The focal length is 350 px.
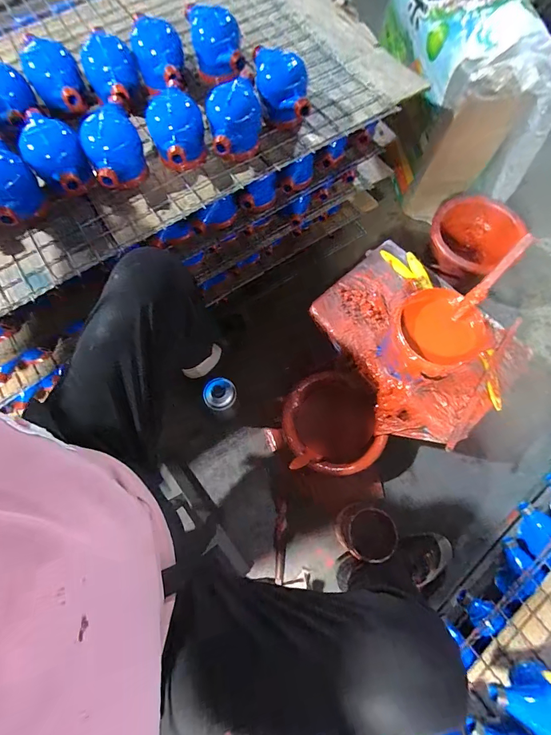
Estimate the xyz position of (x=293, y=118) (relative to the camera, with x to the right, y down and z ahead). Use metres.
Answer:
(0.032, -0.445, 0.619)

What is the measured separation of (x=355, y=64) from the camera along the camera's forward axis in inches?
28.48

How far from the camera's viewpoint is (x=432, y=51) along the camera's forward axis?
2.587 ft

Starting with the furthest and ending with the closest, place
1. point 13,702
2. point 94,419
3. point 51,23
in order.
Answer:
1. point 51,23
2. point 94,419
3. point 13,702

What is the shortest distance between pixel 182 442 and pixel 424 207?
0.975 meters

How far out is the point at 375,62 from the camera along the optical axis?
28.57 inches

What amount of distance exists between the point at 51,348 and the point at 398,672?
0.667m

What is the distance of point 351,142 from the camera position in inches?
27.03

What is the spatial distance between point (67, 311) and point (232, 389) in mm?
314

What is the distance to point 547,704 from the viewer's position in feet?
1.475

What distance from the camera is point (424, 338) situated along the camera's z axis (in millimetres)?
617

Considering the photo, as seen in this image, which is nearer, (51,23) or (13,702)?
(13,702)

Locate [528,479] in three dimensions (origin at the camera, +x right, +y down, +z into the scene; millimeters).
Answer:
(560, 248, 768)

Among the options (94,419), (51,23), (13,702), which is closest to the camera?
(13,702)

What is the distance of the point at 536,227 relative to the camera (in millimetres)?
1084

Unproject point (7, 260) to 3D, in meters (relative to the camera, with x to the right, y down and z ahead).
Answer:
(-0.395, -0.157, 0.511)

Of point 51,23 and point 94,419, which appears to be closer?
point 94,419

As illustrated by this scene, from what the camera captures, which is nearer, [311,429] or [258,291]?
[311,429]

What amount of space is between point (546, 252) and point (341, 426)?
0.849 meters

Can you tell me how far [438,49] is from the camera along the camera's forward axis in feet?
2.575

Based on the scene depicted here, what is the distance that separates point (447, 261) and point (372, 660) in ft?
2.679

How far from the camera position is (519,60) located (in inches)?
25.11

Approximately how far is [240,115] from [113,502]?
1.860 feet
